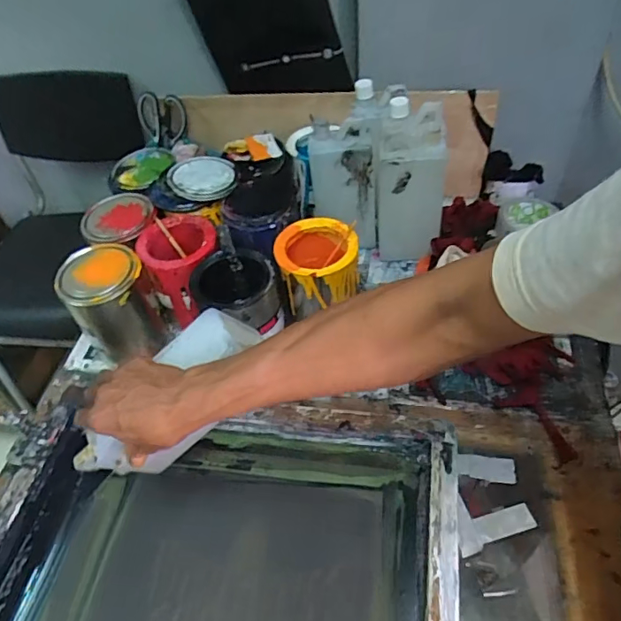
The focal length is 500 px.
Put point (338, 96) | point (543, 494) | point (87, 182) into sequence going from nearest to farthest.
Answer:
point (543, 494)
point (338, 96)
point (87, 182)

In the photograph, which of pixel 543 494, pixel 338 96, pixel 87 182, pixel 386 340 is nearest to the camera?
pixel 386 340

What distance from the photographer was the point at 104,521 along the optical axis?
22.88 inches

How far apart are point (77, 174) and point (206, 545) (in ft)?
2.888

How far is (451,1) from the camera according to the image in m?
0.889

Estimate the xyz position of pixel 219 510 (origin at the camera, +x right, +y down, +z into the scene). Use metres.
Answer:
(-0.100, 0.220, 0.553)

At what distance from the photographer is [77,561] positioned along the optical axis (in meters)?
0.556

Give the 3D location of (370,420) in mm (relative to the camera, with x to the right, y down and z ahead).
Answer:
(69, 127, 579)

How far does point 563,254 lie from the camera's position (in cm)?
30.8

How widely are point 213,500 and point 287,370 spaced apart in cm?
23.5

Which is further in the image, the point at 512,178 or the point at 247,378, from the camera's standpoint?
the point at 512,178

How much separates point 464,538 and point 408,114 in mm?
553

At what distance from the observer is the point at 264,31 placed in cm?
80.9

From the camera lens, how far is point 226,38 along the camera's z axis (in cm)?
83.9

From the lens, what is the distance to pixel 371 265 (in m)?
0.798

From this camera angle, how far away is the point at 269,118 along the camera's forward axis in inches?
33.96

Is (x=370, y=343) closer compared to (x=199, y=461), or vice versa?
(x=370, y=343)

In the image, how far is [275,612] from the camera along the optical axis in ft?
1.603

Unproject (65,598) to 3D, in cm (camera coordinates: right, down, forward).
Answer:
(-26.0, 30.5, 53.3)

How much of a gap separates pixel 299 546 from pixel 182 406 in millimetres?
218

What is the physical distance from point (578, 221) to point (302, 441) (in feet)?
1.342

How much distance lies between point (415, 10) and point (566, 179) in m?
0.385
